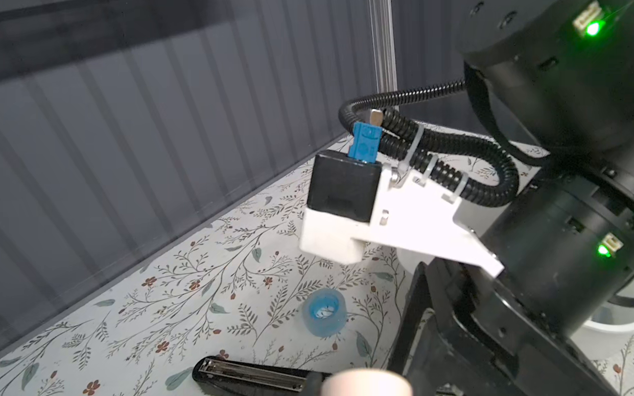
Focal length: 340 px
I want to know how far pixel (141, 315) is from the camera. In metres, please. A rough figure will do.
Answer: Roughly 0.49 m
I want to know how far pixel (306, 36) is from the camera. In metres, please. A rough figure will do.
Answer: Roughly 0.70 m
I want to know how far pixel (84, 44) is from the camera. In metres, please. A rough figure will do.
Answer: Roughly 0.49 m
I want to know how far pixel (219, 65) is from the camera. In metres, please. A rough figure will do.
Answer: Roughly 0.61 m
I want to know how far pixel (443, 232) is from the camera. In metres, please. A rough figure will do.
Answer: Roughly 0.15 m
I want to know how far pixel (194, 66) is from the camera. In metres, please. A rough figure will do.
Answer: Roughly 0.58 m
